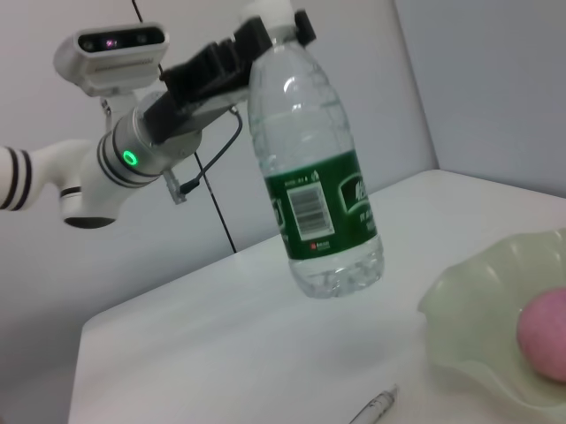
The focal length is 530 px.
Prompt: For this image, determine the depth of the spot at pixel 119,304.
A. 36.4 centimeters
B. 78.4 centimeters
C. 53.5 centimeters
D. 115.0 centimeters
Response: B.

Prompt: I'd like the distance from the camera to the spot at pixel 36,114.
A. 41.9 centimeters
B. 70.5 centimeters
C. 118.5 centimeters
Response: B.

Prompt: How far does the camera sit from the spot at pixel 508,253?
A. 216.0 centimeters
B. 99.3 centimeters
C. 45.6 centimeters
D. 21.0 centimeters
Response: C.

